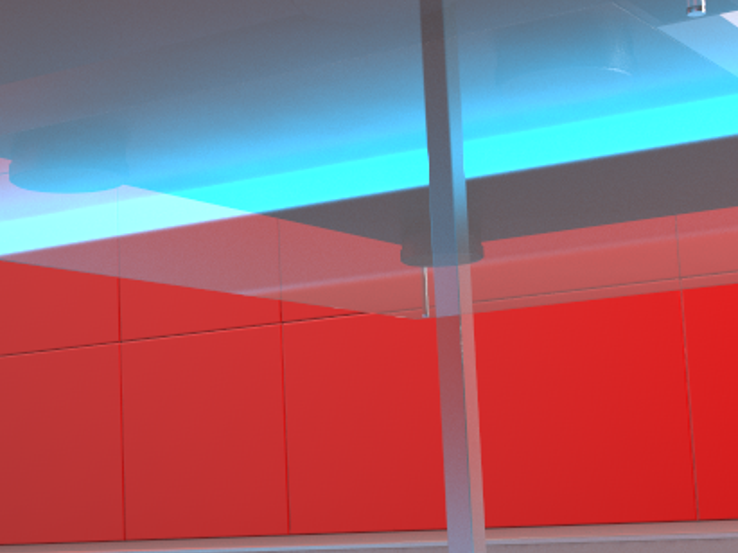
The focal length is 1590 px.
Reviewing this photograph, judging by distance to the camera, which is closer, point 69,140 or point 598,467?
point 69,140

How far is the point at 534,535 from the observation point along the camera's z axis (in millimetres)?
2725

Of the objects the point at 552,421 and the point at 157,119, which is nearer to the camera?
the point at 157,119

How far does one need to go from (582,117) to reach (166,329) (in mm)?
3387

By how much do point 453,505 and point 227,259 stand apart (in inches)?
19.0

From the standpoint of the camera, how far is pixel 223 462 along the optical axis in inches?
152

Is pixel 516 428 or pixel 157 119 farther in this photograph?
pixel 516 428

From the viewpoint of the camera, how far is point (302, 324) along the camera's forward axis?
148 inches

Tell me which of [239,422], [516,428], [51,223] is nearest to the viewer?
[51,223]

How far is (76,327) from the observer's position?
13.6 ft

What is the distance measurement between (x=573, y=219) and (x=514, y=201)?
0.25 ft

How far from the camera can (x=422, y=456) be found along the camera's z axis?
3.56 m

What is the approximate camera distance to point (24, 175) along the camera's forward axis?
71 cm

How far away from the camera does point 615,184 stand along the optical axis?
2.62 ft

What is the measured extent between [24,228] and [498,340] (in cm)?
269

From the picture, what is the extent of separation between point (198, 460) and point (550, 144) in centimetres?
327

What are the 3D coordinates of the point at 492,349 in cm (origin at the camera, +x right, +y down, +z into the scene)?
(27, 16, 349)

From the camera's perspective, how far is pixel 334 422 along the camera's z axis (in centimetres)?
369

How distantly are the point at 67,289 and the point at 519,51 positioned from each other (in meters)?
3.72

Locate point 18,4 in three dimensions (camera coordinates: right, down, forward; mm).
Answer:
(-104, -81, 475)

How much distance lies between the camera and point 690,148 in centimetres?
72

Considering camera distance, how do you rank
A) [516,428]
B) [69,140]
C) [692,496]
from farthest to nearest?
[516,428] → [692,496] → [69,140]

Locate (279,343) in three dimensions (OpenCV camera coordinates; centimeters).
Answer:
(-21, 16, 380)
